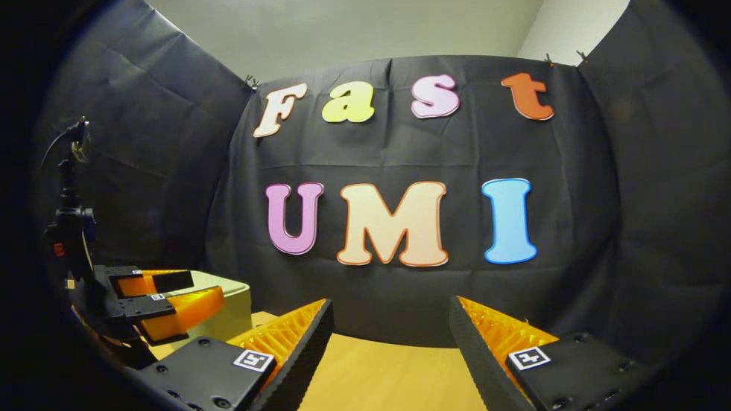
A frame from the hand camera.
Out of the point at [514, 77] and the point at [316, 91], which is closer in?
point at [514, 77]
I need the actual distance from the point at [514, 77] to the point at [493, 63], not the on-screen one. Give it in m.
0.129
How far off is the point at [305, 109] from whoever took this picture (m)?
0.987
How far away from the viewer does the point at [392, 42] sit (m)?
1.787
What distance is there between the point at [316, 91] and the point at [305, 109] (m)?
0.131
What's the camera depth reading for the point at [214, 194] (m)?
1.024
What's the z-distance of the point at [420, 29] from the camera (m)?
1.563
